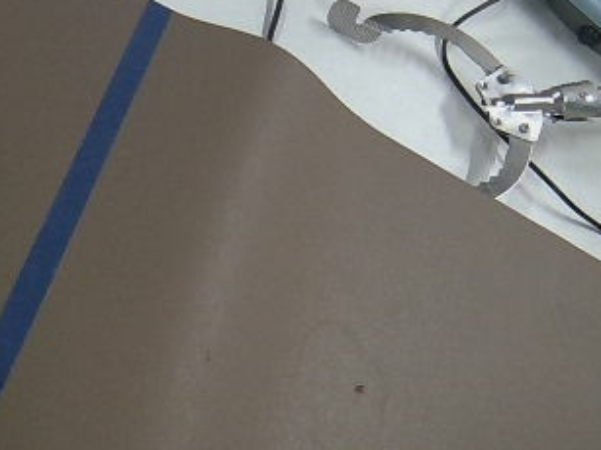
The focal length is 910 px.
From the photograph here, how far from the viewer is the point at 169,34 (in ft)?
1.173

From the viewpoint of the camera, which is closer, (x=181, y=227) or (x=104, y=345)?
(x=104, y=345)

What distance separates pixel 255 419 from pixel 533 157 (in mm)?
367

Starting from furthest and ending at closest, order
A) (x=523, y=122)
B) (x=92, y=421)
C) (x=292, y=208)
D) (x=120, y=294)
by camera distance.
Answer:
1. (x=523, y=122)
2. (x=292, y=208)
3. (x=120, y=294)
4. (x=92, y=421)

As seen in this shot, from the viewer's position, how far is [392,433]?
0.325 metres

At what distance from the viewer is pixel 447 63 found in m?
0.606

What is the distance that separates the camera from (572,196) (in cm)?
61.3

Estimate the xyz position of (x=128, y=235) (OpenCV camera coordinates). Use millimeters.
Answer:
(-58, 3, 307)

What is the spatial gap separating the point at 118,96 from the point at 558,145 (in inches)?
14.93

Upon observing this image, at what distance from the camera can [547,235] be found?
0.415 meters

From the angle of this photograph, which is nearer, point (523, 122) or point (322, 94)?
point (322, 94)

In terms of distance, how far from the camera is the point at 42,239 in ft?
0.952

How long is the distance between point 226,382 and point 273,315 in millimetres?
33

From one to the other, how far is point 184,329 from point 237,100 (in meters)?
0.102

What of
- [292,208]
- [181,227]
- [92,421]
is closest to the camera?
[92,421]

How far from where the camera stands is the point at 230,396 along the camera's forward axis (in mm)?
298

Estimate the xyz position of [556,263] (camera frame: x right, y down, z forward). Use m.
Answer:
(0.111, 0.017, 0.410)

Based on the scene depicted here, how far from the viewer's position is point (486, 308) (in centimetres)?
37.7

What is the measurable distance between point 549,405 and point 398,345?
7.2cm

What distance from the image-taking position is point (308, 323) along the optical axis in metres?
0.328

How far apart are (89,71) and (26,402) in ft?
0.420

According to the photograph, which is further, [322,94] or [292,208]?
[322,94]

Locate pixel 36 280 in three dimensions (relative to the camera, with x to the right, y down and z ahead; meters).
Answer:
(-0.084, 0.017, 0.282)
